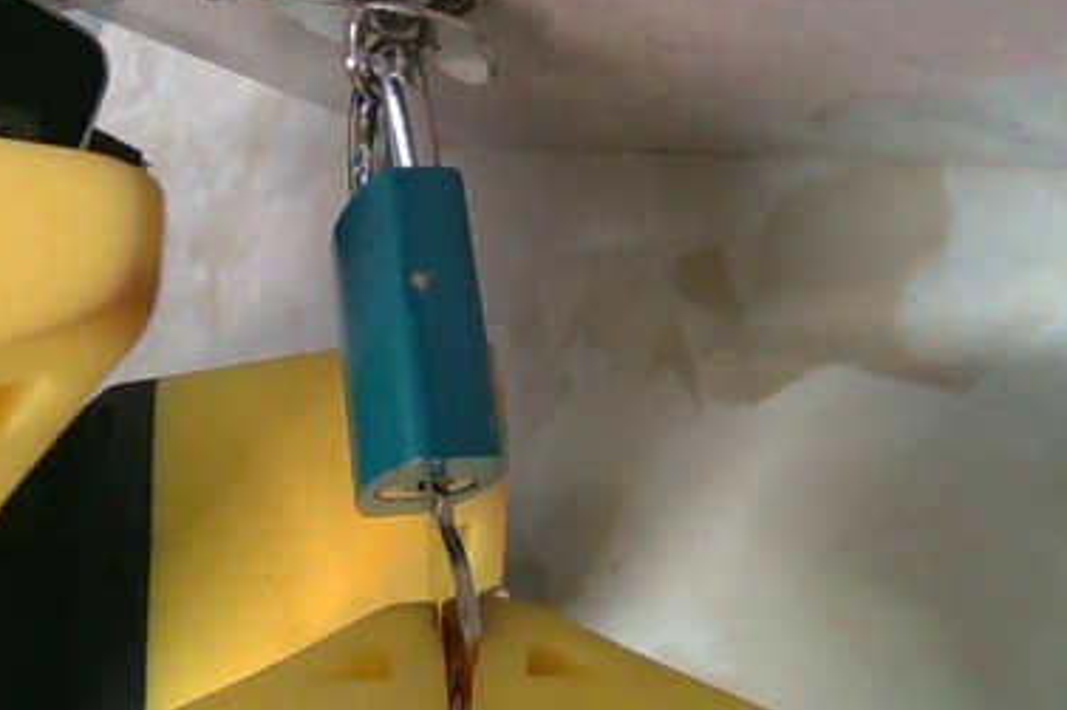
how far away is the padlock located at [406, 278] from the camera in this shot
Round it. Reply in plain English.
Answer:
About 9 cm from the camera.
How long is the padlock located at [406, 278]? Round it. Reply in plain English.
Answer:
About 4 cm.
